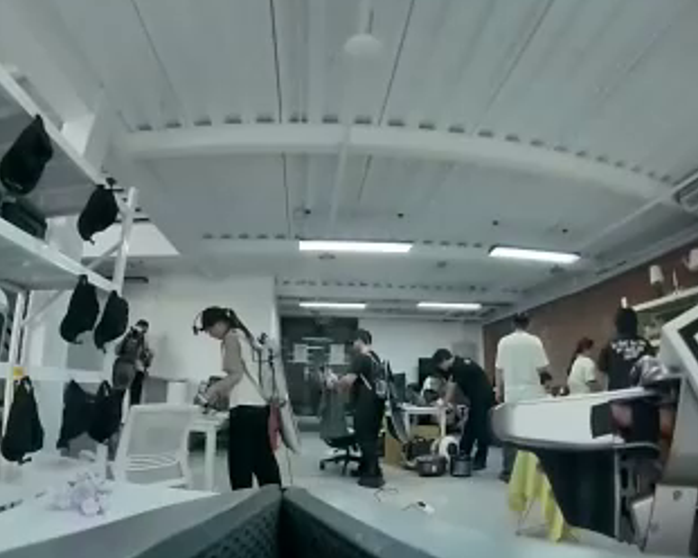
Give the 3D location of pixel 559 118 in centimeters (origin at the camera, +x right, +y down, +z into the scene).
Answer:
(163.1, -123.6, 243.0)

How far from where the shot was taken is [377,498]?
8.871 feet

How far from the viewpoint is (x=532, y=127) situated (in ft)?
8.375

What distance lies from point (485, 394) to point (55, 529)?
14.484ft

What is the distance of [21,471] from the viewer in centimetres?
74.5

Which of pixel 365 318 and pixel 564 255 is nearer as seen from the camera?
pixel 564 255

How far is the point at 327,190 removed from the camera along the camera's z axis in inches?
131.60

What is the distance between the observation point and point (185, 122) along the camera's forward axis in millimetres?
2314

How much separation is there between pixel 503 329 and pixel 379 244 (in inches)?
122.11

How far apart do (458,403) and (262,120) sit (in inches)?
159.00

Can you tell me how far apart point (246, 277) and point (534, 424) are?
4849mm

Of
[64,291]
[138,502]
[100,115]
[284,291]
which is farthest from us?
[284,291]

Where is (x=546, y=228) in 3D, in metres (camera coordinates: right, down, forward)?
(2.459, -0.661, 4.162)

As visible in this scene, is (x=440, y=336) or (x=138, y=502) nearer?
(x=138, y=502)

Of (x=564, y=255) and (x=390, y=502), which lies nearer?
(x=390, y=502)

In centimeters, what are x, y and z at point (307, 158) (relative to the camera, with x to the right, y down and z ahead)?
(-33.1, -103.8, 287.2)

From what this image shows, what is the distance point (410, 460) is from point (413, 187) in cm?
311.0

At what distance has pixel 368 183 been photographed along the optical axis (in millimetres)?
3272

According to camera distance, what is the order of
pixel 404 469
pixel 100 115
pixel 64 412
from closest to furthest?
pixel 64 412, pixel 100 115, pixel 404 469

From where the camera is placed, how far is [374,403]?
10.432 feet

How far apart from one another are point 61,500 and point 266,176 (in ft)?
9.637

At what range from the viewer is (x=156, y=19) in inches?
58.67

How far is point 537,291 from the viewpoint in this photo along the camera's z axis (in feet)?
18.263
